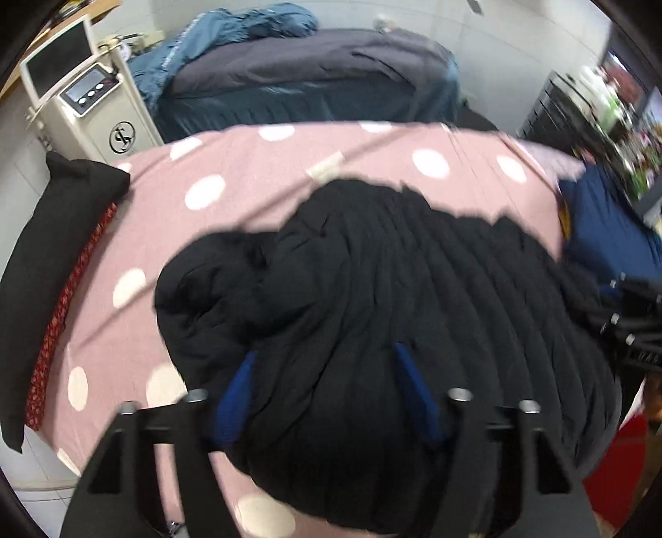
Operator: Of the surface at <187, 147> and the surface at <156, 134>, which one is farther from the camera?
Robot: The surface at <156, 134>.
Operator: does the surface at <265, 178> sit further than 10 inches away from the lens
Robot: Yes.
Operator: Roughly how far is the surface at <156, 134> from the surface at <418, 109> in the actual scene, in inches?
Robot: 43.9 inches.
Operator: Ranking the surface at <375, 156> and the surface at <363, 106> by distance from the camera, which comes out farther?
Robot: The surface at <363, 106>.
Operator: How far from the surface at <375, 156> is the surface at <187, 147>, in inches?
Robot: 15.2 inches.
